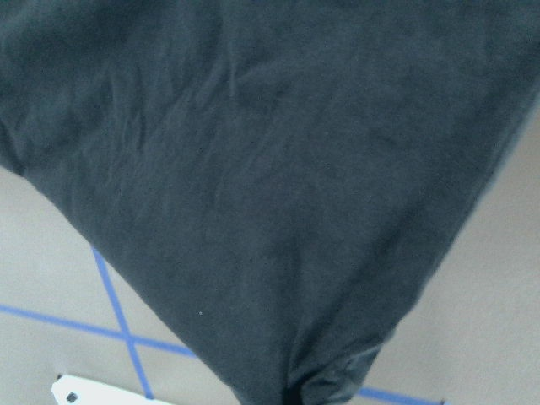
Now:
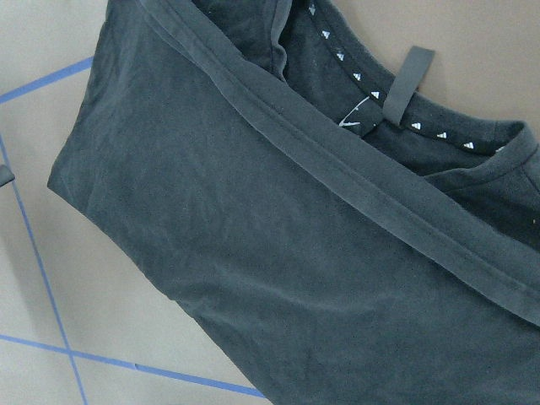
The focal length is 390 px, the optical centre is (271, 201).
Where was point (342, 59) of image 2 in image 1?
out of view
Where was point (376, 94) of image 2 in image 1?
out of view
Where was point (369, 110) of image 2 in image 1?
out of view
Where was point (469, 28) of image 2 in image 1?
out of view
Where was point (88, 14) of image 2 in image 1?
out of view
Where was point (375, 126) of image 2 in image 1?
out of view
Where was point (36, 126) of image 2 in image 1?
out of view
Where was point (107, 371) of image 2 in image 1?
out of view
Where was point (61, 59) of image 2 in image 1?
out of view
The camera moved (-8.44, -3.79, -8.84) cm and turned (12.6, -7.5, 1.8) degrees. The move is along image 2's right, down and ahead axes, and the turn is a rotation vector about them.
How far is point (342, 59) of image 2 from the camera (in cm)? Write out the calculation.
In image 1: out of view, so can't triangulate
Estimated depth: about 29.5 cm
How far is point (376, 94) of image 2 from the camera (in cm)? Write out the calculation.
In image 1: out of view, so can't triangulate
Estimated depth: about 29.0 cm
